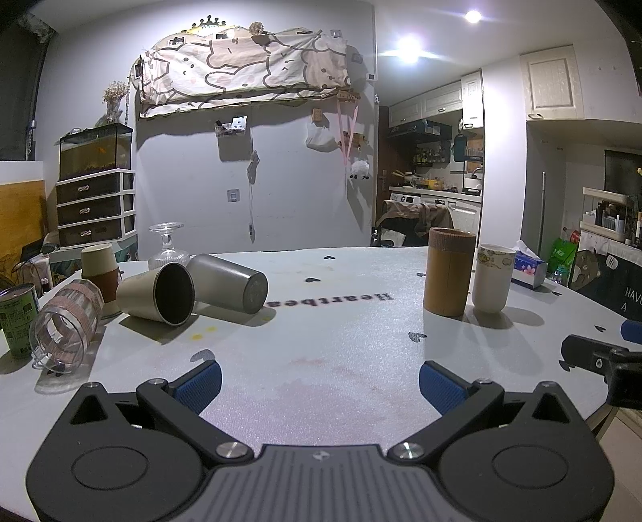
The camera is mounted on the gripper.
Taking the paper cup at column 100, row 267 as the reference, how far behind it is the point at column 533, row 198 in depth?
113.8 centimeters

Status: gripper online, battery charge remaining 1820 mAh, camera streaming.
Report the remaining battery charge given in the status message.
The remaining battery charge is 1820 mAh.

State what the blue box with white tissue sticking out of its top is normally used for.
It is used to hold and dispense tissues for wiping or cleaning.

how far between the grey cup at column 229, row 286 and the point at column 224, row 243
97.2 centimeters

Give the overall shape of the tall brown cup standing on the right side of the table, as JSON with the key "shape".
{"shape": "cylindrical"}

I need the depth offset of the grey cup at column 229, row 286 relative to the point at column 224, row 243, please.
-89.8 centimeters

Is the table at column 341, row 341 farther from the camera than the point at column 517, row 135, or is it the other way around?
the point at column 517, row 135

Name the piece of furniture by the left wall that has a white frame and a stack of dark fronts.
It is a set of drawers.

